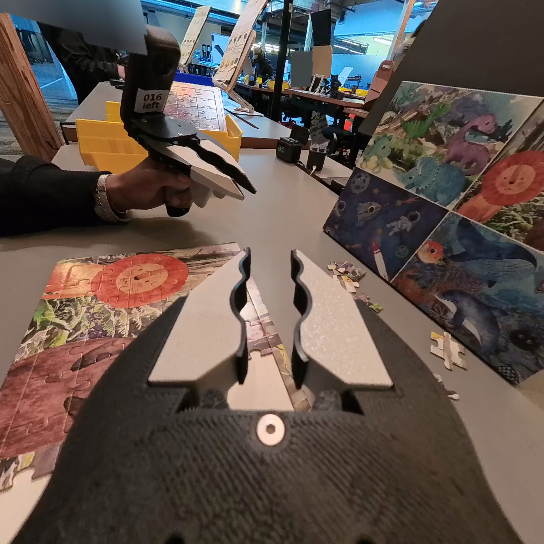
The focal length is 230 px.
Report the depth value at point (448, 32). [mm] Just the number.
299
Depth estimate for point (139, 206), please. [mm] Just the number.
329
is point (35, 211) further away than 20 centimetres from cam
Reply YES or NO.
YES
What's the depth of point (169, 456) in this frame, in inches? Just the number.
1.8
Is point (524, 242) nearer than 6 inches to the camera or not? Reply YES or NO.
NO
